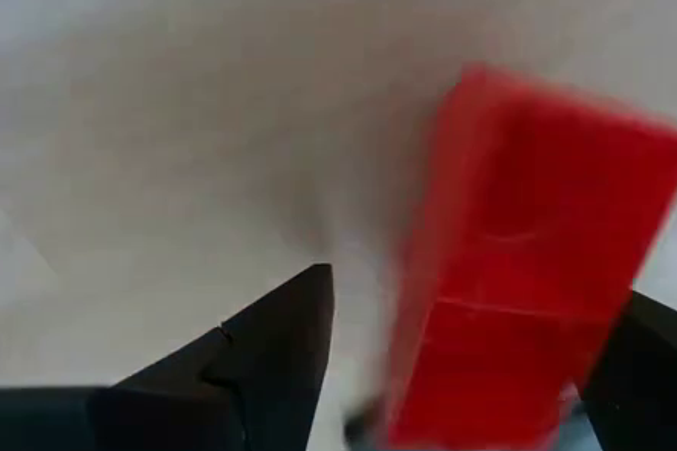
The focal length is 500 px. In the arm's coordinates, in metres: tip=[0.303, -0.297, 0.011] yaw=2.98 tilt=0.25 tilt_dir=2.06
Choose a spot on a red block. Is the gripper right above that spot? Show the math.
Red block: at (529, 279)
Going straight down, the gripper lands at: (437, 277)
Offset right in the image ≈ 0.008 m
Offset up in the image ≈ 0.022 m
Image right, in the arm's axes = (cos(yaw), sin(yaw)) = (cos(2.98), sin(2.98)) = (-0.987, 0.161)
Image up, in the arm's axes = (-sin(yaw), cos(yaw)) = (-0.161, -0.987)
Move = offset right × image right + offset up × image up = 0.008 × (-0.987, 0.161) + 0.022 × (-0.161, -0.987) = (-0.011, -0.020) m
Target = tip + move = (0.303, -0.297) + (-0.011, -0.020) = (0.292, -0.317) m
Length of the move = √((-0.011)² + (-0.020)²) = 0.023 m
Lined up (within 0.02 m)? 0.023 ≥ 0.02, so no
